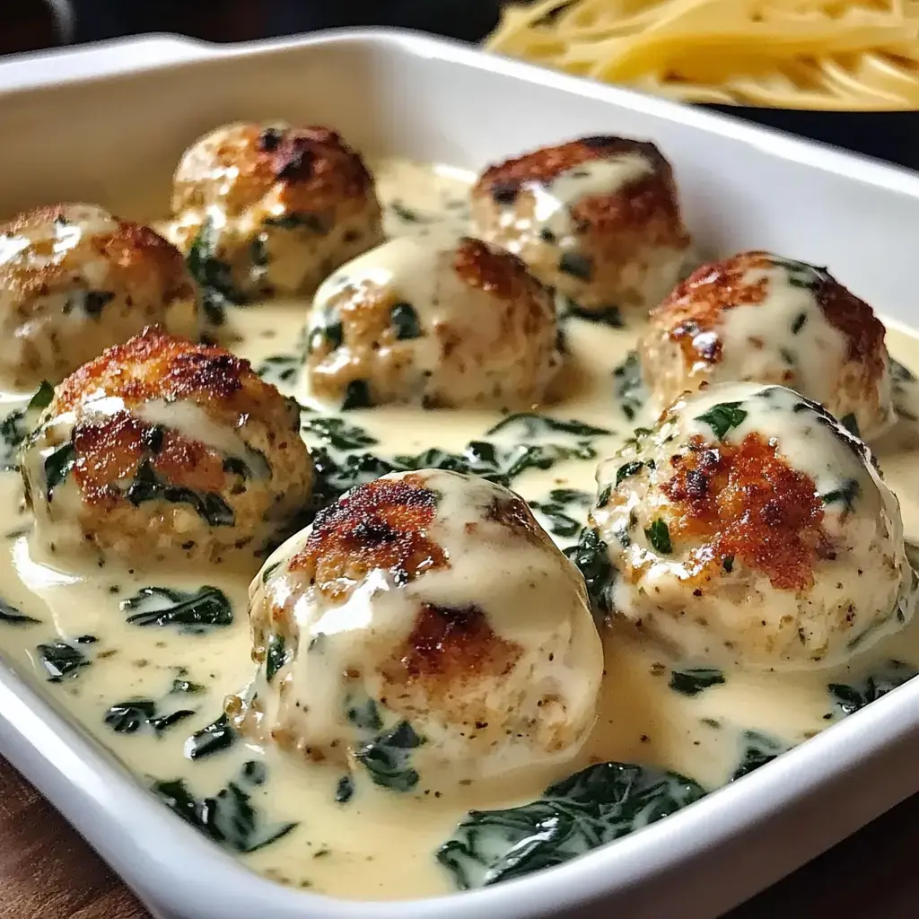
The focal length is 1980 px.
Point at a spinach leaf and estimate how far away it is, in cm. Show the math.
Pixel: (564, 821)
Endpoints: (442, 864), (690, 779)
Span in pixels = √((690 - 442)² + (864 - 779)²) = 262 px
Actual span ≈ 3.4 cm
Distance from the camera = focal length · actual span / span in pixels = 1980 · 3.4 / 262 = 25.7 cm
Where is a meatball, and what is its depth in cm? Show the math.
Pixel: (423, 635)
Endpoints: (252, 629), (599, 641)
Span in pixels = √((599 - 252)² + (641 - 629)²) = 347 px
Actual span ≈ 4.6 cm
Distance from the camera = focal length · actual span / span in pixels = 1980 · 4.6 / 347 = 26.2 cm
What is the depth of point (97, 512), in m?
0.298
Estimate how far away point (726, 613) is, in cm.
27.9
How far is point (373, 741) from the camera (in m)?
0.257
